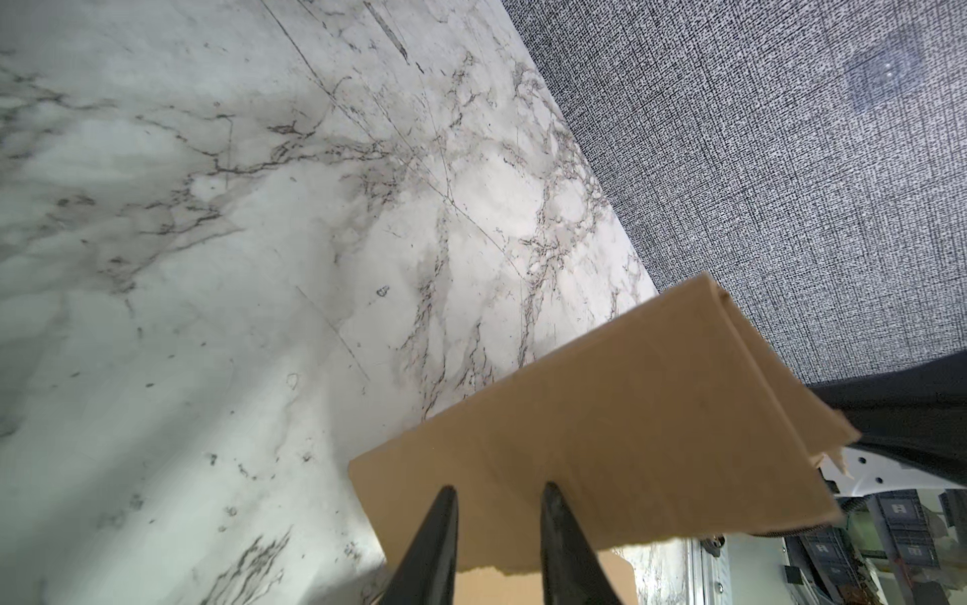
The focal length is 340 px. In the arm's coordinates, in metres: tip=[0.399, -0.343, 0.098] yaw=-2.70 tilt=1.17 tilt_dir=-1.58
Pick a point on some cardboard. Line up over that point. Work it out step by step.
Cardboard: at (666, 419)
Going straight down, the gripper lands at: (379, 502)
Offset right in the image: about 0.008 m
Offset up in the image: about 0.015 m
Image right, in the arm's axes = (cos(yaw), sin(yaw)) = (cos(-2.70), sin(-2.70)) = (-0.904, -0.427)
Image up, in the arm's axes = (-sin(yaw), cos(yaw)) = (0.427, -0.904)
Move = offset right * image right + offset up * image up = 0.008 * (-0.904, -0.427) + 0.015 * (0.427, -0.904) = (-0.001, -0.017) m
New position = tip + move = (0.399, -0.343) + (-0.001, -0.017) = (0.398, -0.360) m
Distance to move = sqrt((-0.001)^2 + (-0.017)^2) = 0.017 m
Lined up already (within 0.02 m)? 0.017 < 0.02, so yes
